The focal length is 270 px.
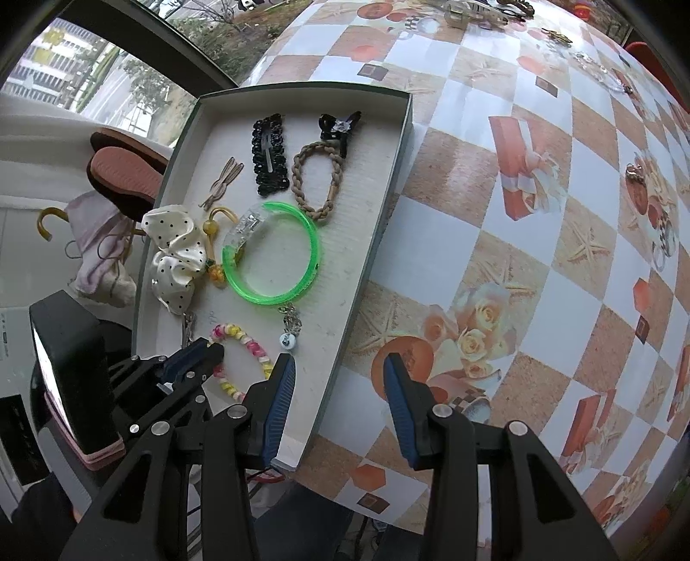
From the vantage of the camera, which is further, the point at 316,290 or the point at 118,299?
the point at 118,299

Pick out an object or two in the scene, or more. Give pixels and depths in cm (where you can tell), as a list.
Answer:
- polka-dot scrunchie [177,258]: 18.8 cm
- white tray [382,233]
- checkered tablecloth [517,215]: 15.5 cm
- green bangle [258,298]

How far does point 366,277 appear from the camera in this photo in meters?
0.169

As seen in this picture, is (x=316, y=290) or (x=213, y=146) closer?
(x=316, y=290)

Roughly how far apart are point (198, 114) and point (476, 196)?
0.880ft

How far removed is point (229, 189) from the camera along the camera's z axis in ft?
0.693

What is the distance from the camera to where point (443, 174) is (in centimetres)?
17.0

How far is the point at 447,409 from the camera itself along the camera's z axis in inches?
2.98

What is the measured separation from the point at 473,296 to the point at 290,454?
0.186m

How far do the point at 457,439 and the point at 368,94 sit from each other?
0.211 metres

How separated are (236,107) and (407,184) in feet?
0.606

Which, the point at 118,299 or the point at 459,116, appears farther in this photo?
the point at 118,299

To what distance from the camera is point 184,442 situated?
66mm

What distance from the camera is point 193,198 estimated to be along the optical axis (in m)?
0.224

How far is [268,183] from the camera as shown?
7.73 inches

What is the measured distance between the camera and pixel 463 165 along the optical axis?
0.165m

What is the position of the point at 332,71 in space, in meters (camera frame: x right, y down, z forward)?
(-0.005, -0.215, 0.188)

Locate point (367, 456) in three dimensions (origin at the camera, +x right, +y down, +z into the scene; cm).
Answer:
(2.4, 13.2, 18.7)
